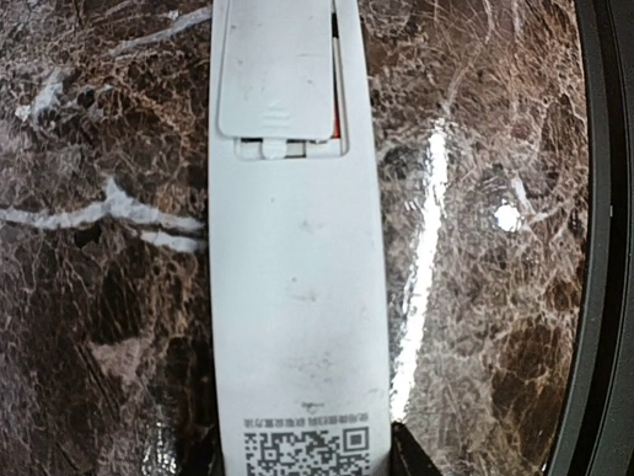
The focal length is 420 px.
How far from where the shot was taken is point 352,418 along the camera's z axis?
0.080 m

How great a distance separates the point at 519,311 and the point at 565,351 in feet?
0.071

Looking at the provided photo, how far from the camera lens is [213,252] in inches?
3.21

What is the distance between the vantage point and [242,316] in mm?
80

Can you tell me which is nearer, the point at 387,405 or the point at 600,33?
the point at 387,405

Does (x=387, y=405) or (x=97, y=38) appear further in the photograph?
(x=97, y=38)

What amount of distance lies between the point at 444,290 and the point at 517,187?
0.122 ft

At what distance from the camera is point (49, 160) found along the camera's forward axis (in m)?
0.101

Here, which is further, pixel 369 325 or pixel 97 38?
pixel 97 38

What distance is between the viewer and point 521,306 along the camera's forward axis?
0.351 feet

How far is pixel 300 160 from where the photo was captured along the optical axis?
84 mm

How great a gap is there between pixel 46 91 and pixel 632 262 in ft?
0.629

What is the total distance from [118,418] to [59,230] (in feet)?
0.173

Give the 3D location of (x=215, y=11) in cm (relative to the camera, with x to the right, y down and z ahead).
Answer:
(-2.4, -5.4, 8.8)

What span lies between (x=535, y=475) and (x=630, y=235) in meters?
0.081

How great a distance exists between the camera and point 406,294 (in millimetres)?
105

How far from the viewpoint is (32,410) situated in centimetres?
9.3

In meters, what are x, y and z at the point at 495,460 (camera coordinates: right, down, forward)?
(0.051, 0.063, 0.102)

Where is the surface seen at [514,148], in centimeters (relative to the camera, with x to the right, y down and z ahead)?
(5.8, -2.6, 11.2)

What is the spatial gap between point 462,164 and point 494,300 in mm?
38

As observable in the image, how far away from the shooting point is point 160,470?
0.311ft
